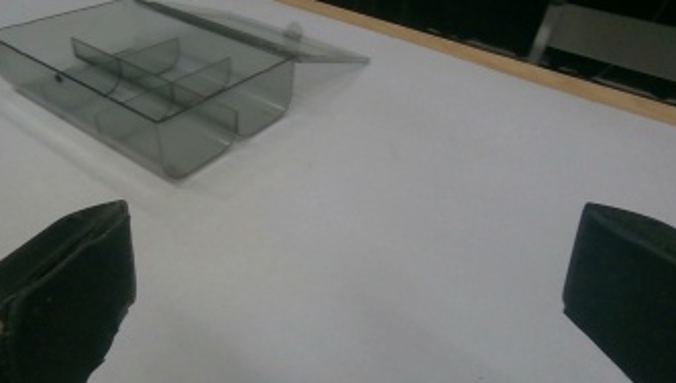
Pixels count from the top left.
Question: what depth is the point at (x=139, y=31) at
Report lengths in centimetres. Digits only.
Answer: 38.5

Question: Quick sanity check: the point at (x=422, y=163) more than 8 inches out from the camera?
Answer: Yep

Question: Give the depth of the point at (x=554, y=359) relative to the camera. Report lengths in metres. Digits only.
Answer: 0.199

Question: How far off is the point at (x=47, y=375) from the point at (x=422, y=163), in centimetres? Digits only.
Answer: 26.7

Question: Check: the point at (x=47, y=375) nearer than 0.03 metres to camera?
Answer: Nope

